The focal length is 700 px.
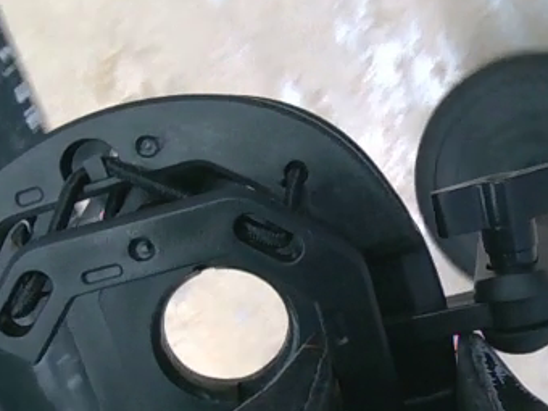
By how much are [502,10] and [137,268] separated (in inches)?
9.19

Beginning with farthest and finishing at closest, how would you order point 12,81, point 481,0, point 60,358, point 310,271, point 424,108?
point 60,358, point 12,81, point 424,108, point 481,0, point 310,271

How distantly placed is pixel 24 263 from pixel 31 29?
305mm

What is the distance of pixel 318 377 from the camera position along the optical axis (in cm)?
10.5

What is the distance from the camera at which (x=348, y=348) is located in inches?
4.46

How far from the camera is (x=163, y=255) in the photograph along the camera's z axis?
0.379 ft

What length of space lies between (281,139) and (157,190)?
0.023 m

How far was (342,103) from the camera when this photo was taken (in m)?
0.334

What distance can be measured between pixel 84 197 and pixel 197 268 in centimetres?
2.5

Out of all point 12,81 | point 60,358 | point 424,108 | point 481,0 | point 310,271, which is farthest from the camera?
point 60,358

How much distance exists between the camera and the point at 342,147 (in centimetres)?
12.1

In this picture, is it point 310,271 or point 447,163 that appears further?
point 447,163

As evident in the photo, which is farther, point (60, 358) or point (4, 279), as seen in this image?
point (60, 358)

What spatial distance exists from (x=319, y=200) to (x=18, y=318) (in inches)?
2.07

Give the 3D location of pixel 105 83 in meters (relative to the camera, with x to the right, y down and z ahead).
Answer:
(-0.083, -0.061, 0.384)

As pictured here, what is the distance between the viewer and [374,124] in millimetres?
330

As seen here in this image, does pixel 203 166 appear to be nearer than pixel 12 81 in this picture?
Yes

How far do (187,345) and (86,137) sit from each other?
296mm

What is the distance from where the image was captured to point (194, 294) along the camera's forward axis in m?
0.396

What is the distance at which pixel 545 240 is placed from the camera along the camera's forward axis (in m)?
0.133

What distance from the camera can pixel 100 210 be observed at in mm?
130

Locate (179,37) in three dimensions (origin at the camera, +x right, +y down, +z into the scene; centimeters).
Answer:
(-4.3, -8.0, 36.1)

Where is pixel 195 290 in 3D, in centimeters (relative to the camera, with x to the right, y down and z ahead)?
(-4.1, 4.7, 39.5)
